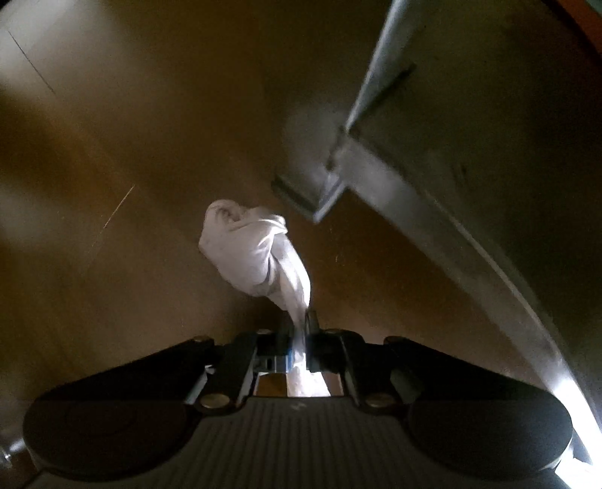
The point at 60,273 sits 0.177 m from the camera.
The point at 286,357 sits 0.098 m from the camera.
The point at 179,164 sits 0.182 m from the camera.
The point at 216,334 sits 0.177 m from the camera.
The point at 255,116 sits 0.181 m from the camera.
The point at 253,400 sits 0.061 m from the camera.
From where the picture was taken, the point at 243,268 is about 0.138 m away.
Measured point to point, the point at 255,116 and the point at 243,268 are 0.111 m apart.
